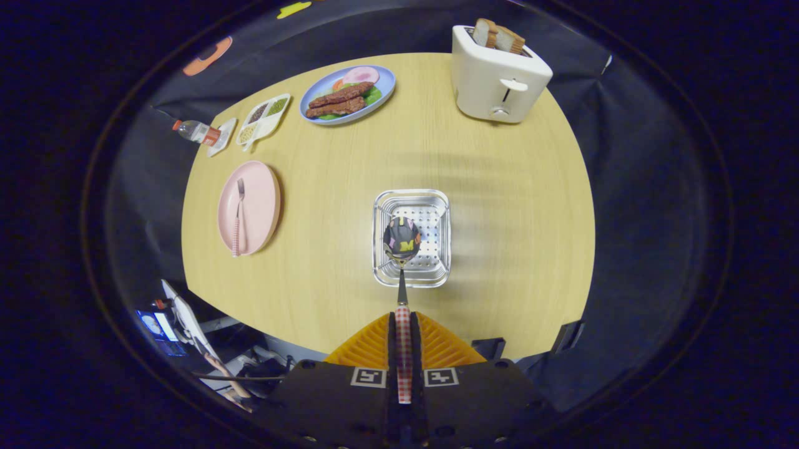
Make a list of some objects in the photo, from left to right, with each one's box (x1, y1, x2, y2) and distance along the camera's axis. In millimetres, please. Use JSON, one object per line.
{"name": "pink plate", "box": [218, 161, 281, 255], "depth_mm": 317}
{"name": "white divided tray", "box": [236, 94, 291, 150], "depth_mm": 323}
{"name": "silver metal basket", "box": [372, 189, 451, 288], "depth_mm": 284}

